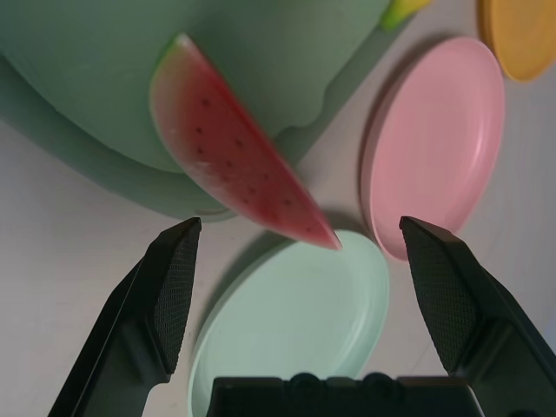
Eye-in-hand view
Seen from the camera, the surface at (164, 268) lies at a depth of 3.6 in.
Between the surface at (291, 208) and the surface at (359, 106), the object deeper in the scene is the surface at (359, 106).
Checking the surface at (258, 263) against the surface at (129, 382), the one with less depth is the surface at (129, 382).
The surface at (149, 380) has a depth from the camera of 3.4 in.
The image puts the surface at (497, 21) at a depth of 12.0 in.
